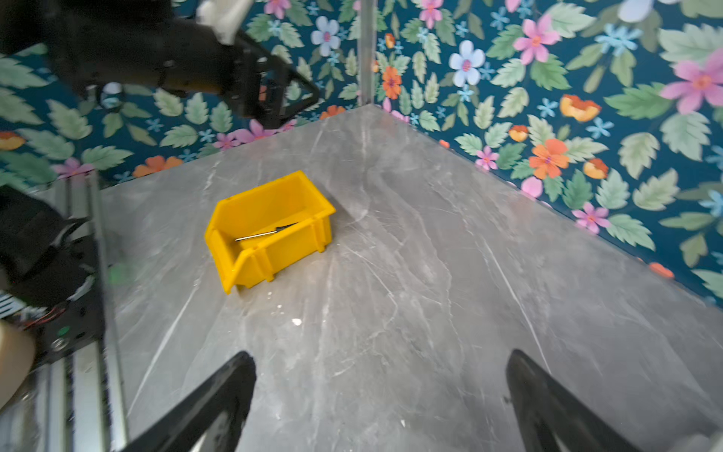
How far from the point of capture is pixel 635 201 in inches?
16.96

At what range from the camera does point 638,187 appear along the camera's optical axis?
16.53 inches

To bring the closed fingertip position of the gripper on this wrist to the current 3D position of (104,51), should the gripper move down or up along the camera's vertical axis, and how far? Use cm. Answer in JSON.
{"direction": "up", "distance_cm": 16.4}

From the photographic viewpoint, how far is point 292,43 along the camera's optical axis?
64.8cm

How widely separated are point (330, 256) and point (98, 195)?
0.479m

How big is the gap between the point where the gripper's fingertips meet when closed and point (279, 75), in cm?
25.9

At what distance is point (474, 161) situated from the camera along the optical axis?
2.097ft

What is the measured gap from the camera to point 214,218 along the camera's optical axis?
39.6 centimetres

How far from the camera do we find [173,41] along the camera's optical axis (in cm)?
21.0

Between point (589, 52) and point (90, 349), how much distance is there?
2.673ft

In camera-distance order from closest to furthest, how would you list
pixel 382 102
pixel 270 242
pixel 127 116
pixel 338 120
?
pixel 270 242 < pixel 127 116 < pixel 338 120 < pixel 382 102

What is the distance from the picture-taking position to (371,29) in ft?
2.425

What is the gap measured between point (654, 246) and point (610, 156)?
0.538ft

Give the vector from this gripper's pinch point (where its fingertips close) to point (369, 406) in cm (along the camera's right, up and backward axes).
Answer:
(-0.6, -15.4, -19.8)

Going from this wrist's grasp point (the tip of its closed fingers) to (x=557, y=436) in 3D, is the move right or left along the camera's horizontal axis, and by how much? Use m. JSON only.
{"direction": "right", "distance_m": 0.047}

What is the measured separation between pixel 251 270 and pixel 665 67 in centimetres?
63.8

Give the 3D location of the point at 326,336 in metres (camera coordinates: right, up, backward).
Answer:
(-0.065, -0.151, -0.343)

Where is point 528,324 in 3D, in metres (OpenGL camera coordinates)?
(0.219, -0.144, -0.362)

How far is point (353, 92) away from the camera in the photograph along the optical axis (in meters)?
0.826

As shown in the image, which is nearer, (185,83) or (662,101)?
(185,83)

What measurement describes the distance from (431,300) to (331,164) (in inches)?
15.00

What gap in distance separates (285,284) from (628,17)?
61.8cm

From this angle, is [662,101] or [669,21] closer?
[669,21]

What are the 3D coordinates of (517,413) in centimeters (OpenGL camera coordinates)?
(4.7, -6.1, -8.4)

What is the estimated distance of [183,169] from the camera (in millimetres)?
582

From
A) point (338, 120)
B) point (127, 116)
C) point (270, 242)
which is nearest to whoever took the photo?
point (270, 242)

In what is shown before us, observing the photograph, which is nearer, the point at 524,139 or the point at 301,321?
the point at 301,321
